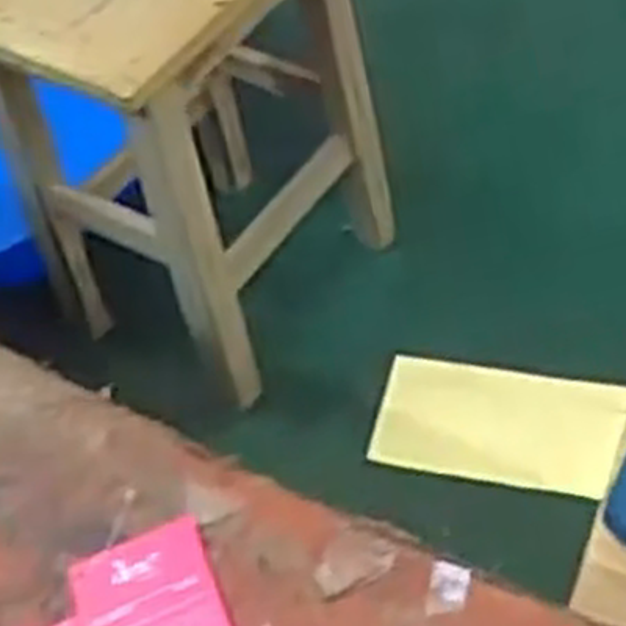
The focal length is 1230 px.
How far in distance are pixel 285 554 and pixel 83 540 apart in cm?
8.6

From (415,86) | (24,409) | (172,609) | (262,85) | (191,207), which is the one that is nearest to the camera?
(172,609)

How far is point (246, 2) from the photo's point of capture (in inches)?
42.54

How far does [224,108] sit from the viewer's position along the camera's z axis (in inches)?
55.84

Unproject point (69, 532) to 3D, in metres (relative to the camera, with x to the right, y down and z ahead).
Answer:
(-0.102, 0.092, 0.550)

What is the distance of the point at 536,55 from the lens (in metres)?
1.765

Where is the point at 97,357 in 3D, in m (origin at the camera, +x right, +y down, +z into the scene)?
(-0.239, 0.047, 1.430)

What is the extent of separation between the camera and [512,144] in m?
1.708

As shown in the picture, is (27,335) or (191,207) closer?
(191,207)

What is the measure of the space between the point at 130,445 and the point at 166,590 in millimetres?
77

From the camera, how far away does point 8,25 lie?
1065mm

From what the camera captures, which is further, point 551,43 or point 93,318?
point 551,43

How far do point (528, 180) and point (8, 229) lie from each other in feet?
2.320

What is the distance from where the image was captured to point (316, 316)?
57.28 inches

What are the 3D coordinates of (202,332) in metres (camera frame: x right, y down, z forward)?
(-0.114, 0.019, 1.322)

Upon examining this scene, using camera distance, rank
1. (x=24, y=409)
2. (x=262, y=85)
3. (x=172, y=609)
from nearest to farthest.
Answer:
(x=172, y=609) → (x=24, y=409) → (x=262, y=85)

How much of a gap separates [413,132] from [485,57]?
191 millimetres

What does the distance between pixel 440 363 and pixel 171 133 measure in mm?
405

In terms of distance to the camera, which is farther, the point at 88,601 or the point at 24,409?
the point at 24,409

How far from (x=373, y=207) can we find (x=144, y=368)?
12.51 inches

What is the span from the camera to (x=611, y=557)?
715 millimetres

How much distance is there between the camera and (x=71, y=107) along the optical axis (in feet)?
4.042

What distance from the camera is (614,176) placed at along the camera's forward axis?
176.7 cm
